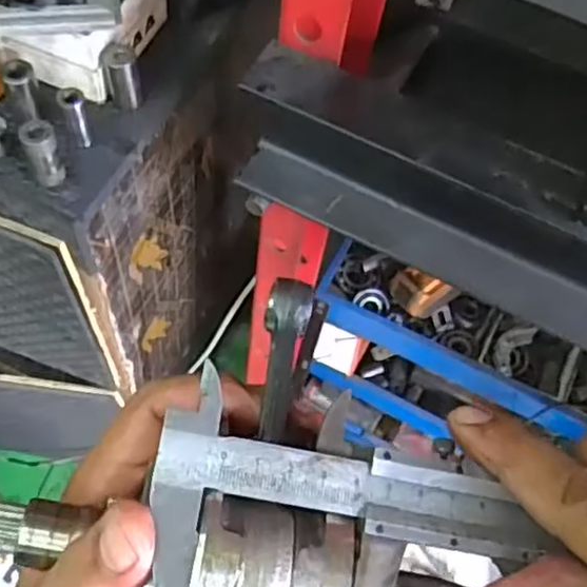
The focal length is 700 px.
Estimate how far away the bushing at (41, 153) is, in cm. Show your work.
Edges: (31, 119), (54, 187)
True span ~ 6.0 cm
Span in pixels = sqrt((54 - 31)**2 + (187 - 119)**2) = 72 px
Distance = focal length * true span / span in pixels = 700 * 6.0 / 72 = 58.3 cm
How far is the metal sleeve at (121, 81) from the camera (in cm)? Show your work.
Edges: (117, 43), (127, 111)
True span ~ 6.3 cm
Span in pixels = sqrt((127 - 117)**2 + (111 - 43)**2) = 69 px
Distance = focal length * true span / span in pixels = 700 * 6.3 / 69 = 63.9 cm
